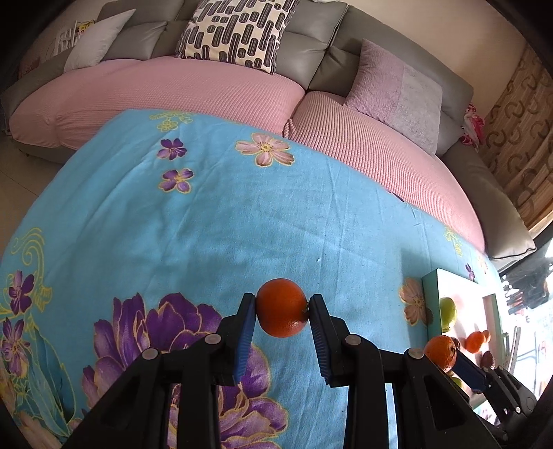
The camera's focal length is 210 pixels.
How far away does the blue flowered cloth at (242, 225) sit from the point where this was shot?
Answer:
~21.8 centimeters
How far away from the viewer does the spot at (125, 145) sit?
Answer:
~21.6 centimeters
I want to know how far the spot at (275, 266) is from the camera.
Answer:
~20.7 centimeters
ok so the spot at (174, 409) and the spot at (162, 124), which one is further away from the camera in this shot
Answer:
the spot at (162, 124)
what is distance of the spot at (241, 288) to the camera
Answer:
~18.5 centimeters
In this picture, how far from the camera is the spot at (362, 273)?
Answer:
~23.7 centimeters
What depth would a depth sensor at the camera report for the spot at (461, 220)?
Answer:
~44.3 centimeters
